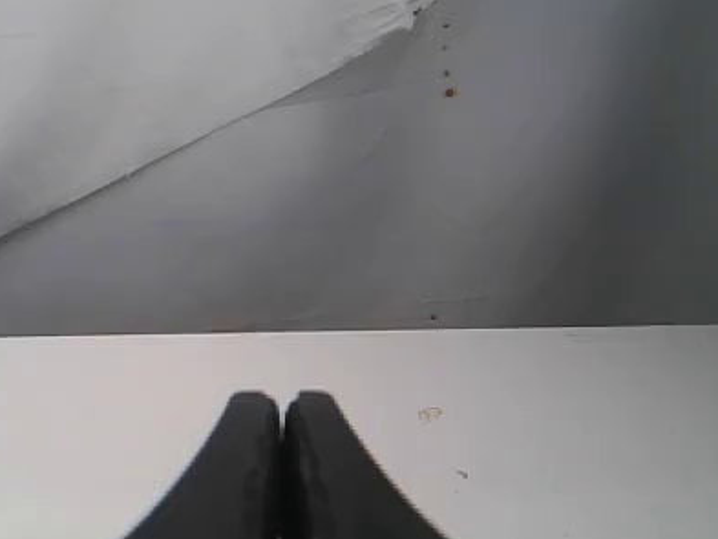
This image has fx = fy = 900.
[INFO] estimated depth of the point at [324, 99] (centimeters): 83
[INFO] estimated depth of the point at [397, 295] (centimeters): 91
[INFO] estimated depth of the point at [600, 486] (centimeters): 51
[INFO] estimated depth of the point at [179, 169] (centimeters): 85
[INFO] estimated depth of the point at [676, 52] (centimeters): 85
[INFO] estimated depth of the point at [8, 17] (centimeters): 77
